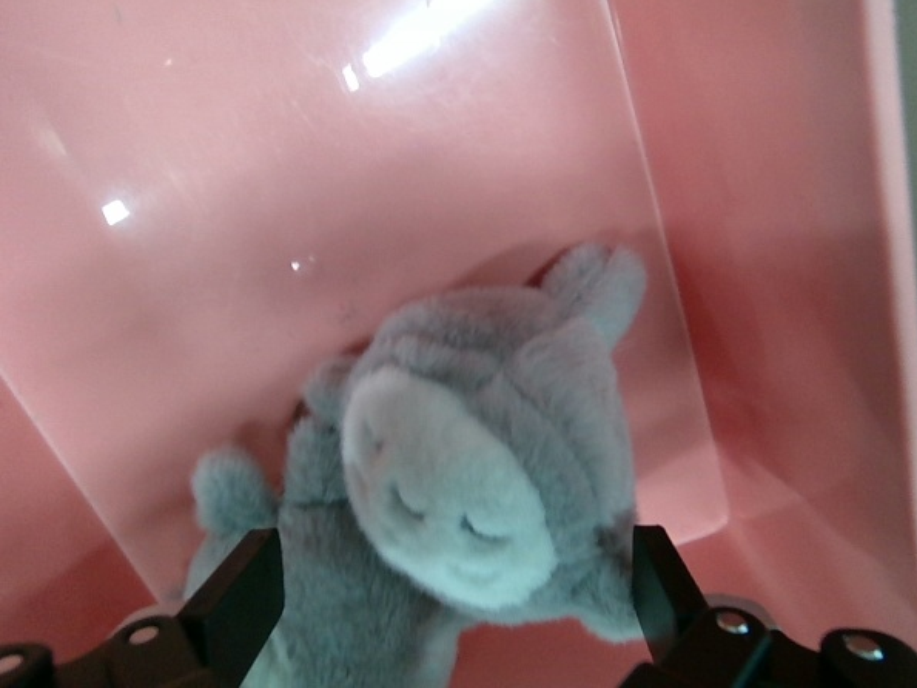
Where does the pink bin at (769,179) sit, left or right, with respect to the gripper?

Right

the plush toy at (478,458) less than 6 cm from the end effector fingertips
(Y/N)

Y

